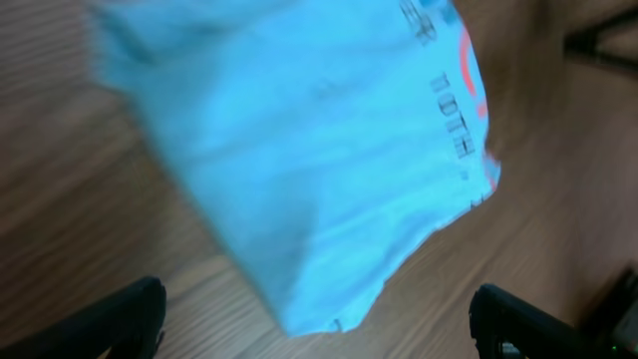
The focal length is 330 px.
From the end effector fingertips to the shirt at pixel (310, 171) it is 10.9 cm.
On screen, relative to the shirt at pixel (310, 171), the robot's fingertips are lower.
